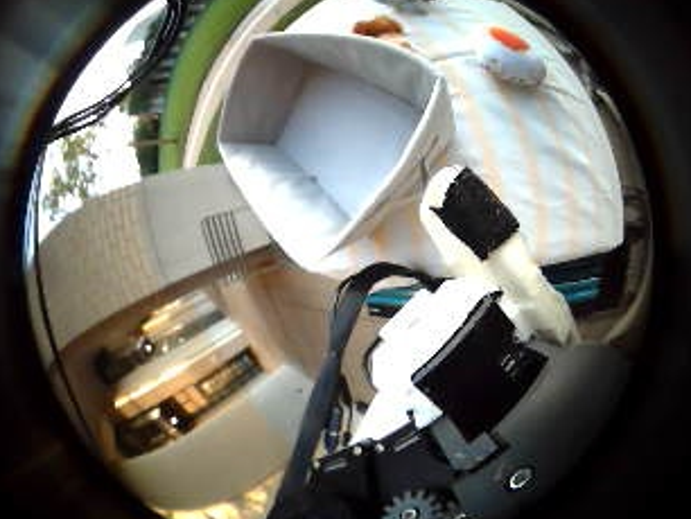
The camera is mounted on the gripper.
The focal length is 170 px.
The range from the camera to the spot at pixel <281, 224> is 23 cm.
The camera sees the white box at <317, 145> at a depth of 30 cm.
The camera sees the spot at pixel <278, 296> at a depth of 244 cm.
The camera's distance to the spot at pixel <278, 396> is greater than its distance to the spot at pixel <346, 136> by 258 cm.
